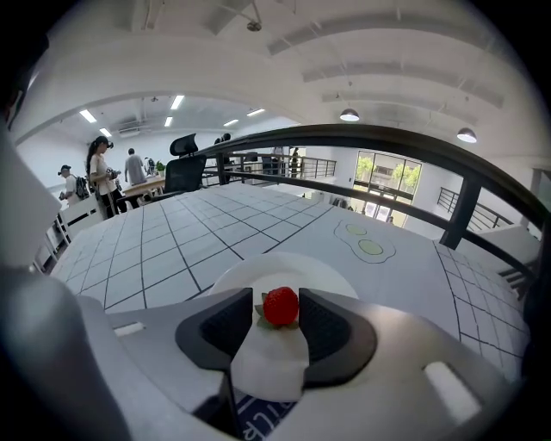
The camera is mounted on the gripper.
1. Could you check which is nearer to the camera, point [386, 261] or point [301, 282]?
point [301, 282]
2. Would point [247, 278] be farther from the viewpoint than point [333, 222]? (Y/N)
N
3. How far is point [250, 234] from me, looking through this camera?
about 0.235 m
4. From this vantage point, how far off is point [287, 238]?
about 0.227 m
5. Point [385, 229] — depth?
about 0.255 m
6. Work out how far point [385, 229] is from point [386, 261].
about 0.129 m
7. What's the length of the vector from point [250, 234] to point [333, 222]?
about 0.184 m
